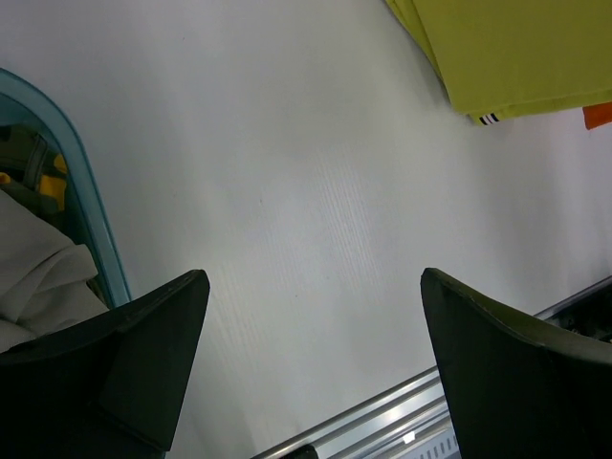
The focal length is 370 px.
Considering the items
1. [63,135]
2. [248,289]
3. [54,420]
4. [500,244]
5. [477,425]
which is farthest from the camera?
[500,244]

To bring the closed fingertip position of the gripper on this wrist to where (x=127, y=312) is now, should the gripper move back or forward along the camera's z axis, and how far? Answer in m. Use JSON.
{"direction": "back", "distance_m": 0.051}

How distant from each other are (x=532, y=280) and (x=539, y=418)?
1.776 feet

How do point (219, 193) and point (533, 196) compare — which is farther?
point (533, 196)

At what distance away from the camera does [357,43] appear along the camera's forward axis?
1.362 feet

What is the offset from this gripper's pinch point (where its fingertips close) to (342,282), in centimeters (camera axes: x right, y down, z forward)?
(3.6, 4.2, 28.7)

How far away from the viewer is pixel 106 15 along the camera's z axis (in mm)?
334

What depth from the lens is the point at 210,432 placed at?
0.401 m

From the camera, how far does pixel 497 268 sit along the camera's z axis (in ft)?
1.678

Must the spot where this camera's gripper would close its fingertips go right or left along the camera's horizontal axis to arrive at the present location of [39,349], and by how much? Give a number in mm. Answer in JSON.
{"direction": "left", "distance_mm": 55}

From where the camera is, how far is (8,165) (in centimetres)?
28.4

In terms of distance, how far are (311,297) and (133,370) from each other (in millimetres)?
340

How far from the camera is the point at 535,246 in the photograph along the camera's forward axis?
531mm

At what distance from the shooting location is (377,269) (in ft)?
1.474

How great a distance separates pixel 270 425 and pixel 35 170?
1.130 ft

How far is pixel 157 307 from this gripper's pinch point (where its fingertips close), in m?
0.064

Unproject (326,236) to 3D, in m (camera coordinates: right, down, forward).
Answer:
(0.018, 0.007, 0.424)

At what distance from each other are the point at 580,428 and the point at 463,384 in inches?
1.93

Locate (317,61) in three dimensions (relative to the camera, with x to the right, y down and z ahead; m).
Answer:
(0.008, -0.182, 0.403)

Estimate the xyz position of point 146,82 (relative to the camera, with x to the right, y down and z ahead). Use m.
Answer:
(-0.155, -0.139, 0.350)

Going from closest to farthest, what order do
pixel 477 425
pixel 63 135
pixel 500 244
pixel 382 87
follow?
1. pixel 477 425
2. pixel 63 135
3. pixel 382 87
4. pixel 500 244

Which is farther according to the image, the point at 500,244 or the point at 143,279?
the point at 500,244

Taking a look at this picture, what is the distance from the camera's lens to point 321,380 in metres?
0.438

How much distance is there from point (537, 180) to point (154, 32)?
51.2 centimetres

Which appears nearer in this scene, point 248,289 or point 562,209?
point 248,289

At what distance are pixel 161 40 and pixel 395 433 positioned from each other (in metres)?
0.524

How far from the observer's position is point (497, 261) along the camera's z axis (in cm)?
51.0
